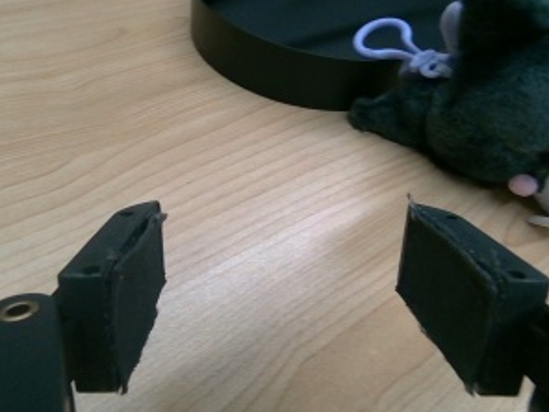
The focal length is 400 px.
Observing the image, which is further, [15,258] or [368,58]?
[368,58]

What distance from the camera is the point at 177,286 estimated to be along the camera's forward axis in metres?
0.139

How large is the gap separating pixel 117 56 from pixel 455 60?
6.74 inches

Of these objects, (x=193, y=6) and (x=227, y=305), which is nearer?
(x=227, y=305)

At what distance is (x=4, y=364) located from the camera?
0.052 m

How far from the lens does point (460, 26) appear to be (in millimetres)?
160

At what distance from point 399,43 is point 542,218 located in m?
0.150

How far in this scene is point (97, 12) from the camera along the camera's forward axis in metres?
0.246

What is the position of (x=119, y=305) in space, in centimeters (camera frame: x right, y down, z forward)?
(-2.7, 1.8, 6.9)

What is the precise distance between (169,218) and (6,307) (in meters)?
0.095

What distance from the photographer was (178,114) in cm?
19.7

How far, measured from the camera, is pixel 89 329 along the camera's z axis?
0.219 feet

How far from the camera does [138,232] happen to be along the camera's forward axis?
0.273ft

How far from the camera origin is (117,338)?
0.069m

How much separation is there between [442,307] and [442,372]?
6.9 centimetres

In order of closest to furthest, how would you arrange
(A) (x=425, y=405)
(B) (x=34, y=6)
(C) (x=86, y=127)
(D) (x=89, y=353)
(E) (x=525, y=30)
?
(D) (x=89, y=353) < (A) (x=425, y=405) < (E) (x=525, y=30) < (C) (x=86, y=127) < (B) (x=34, y=6)

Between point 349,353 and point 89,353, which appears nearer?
point 89,353

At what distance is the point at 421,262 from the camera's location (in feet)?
0.296

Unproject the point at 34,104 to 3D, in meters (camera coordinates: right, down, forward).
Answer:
(-0.115, -0.048, 0.184)

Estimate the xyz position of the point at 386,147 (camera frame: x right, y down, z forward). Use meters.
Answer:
(0.056, -0.030, 0.208)

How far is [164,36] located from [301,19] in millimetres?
94

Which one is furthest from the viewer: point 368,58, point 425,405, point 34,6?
point 34,6

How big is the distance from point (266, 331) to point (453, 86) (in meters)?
0.126
